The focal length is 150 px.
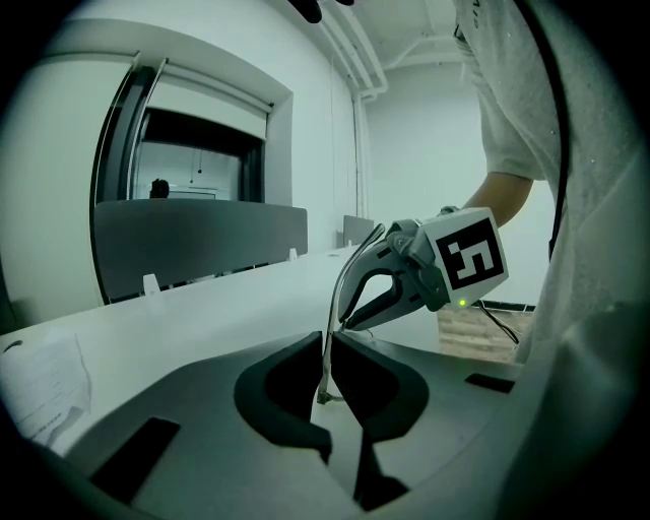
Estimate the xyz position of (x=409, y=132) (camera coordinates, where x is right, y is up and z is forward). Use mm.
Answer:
(990, 1489, 1373)

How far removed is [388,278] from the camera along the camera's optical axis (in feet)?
1.554

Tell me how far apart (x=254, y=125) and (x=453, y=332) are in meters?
2.290

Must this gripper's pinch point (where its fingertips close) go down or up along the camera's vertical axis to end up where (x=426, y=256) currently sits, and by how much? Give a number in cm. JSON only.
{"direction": "up", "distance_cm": 5.5}

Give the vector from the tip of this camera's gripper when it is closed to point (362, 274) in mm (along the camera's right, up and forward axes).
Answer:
(36, 34, 71)

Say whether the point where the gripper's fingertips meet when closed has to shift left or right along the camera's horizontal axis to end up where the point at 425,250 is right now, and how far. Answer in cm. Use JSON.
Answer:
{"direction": "right", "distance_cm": 8.7}

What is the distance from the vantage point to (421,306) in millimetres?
164

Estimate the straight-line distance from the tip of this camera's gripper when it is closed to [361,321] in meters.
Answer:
0.098

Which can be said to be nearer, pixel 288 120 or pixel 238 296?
pixel 238 296

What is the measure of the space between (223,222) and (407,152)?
6.485ft

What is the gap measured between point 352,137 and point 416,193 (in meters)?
0.977

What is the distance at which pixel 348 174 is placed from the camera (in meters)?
1.454

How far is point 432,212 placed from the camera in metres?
1.473

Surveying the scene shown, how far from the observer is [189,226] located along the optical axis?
0.359 meters

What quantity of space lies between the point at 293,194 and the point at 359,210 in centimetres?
108.6

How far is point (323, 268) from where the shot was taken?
0.613 metres

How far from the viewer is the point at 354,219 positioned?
129.5 centimetres

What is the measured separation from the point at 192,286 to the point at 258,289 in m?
0.224

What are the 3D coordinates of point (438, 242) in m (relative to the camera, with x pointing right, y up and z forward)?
(0.102, 0.015, 0.121)

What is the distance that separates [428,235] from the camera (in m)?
0.126

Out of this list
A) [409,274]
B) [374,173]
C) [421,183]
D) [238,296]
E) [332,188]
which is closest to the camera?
[409,274]

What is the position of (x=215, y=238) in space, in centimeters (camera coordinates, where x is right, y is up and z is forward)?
(-35.8, 6.6, 43.5)

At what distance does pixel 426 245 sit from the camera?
0.428 ft

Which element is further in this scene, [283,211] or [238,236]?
[283,211]

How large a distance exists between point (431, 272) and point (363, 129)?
2.132 m

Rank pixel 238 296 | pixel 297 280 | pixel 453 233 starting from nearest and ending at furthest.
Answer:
pixel 453 233
pixel 238 296
pixel 297 280

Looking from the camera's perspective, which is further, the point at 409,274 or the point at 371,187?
the point at 371,187
